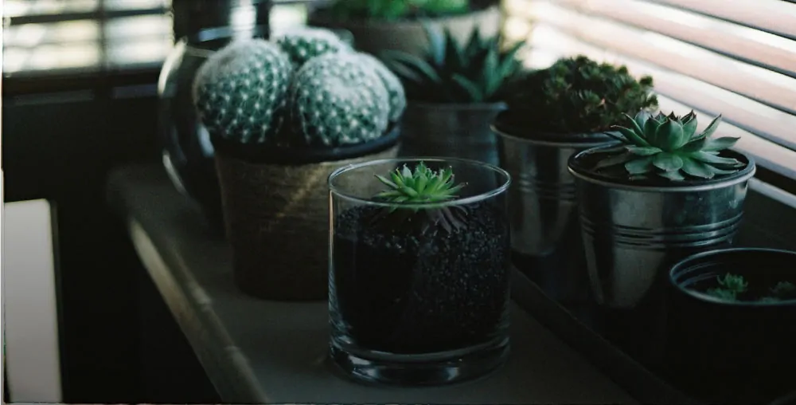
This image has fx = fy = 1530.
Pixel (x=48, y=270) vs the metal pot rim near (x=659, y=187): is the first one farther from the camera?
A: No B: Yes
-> B
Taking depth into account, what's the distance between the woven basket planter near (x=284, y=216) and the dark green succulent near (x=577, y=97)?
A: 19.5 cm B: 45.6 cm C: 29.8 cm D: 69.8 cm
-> A
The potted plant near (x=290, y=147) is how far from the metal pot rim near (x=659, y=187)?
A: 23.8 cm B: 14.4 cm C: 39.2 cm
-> A
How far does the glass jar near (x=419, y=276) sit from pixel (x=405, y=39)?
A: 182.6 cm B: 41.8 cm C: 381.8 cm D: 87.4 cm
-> B
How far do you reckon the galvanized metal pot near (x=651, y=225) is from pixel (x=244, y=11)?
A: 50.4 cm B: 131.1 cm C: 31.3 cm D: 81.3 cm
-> A
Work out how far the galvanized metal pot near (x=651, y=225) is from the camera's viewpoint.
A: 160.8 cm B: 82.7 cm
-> B
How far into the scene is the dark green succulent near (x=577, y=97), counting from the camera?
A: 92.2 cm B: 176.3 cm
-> A
